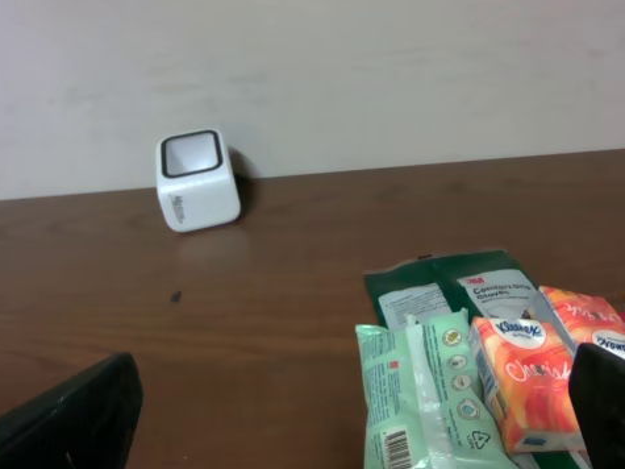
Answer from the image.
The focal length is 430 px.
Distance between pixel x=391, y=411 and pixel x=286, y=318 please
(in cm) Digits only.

14.4

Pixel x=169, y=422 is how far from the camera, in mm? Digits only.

299

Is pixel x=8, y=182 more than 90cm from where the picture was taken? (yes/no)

no

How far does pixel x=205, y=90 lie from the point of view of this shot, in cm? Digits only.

58.2

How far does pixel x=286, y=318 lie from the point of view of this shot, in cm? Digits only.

37.0

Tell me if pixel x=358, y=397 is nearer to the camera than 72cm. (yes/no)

yes

